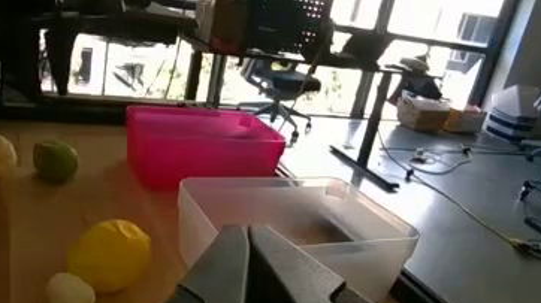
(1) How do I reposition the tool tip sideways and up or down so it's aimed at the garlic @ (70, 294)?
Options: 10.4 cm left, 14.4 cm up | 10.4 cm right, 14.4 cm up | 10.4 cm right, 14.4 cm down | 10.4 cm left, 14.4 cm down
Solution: 10.4 cm left, 14.4 cm down
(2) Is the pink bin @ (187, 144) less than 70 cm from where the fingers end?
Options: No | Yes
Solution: Yes
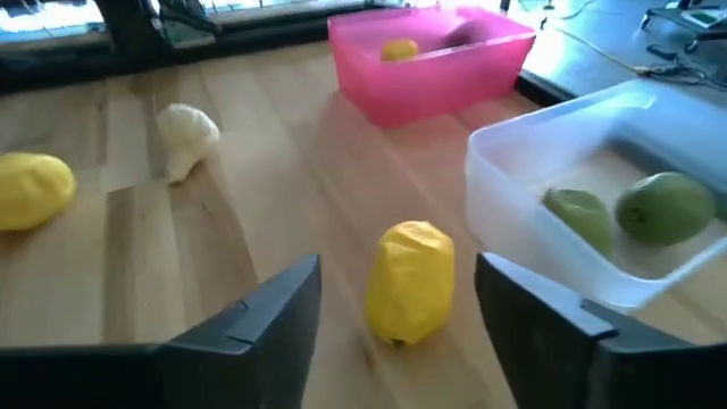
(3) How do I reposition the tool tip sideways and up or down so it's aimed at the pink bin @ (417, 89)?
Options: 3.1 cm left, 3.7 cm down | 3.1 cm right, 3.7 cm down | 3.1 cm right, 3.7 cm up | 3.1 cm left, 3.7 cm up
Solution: 3.1 cm right, 3.7 cm up
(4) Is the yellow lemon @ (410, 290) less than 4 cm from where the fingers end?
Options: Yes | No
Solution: No
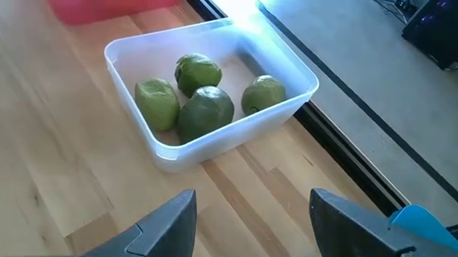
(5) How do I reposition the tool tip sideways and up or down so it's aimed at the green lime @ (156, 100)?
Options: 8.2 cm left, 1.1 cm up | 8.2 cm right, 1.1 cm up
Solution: 8.2 cm left, 1.1 cm up
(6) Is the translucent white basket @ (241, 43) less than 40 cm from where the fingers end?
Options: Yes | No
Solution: Yes
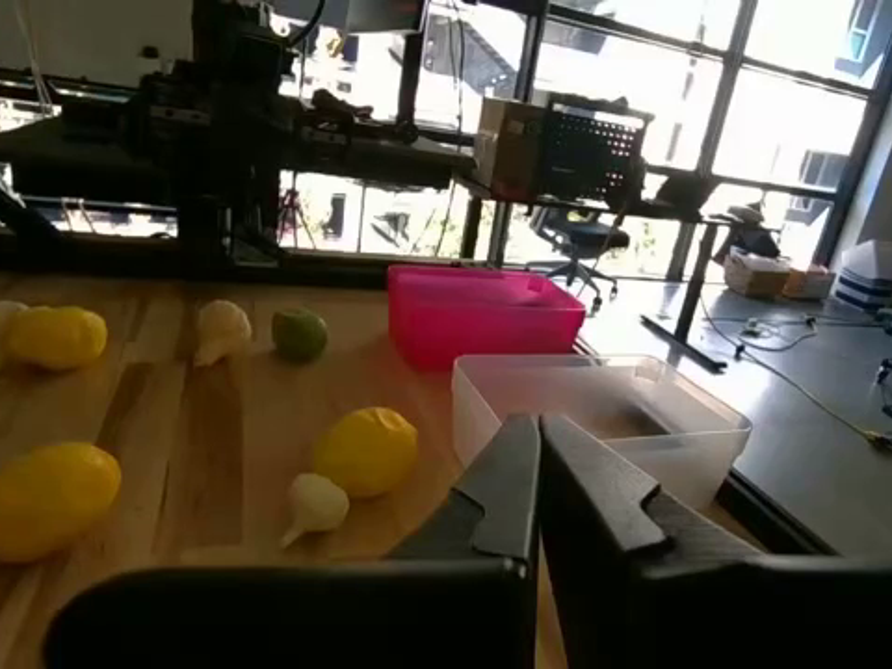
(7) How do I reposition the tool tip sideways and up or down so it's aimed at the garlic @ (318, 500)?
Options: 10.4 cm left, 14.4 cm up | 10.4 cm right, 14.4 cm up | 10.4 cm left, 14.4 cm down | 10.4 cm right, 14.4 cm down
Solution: 10.4 cm left, 14.4 cm down
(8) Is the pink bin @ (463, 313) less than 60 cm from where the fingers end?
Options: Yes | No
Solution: Yes
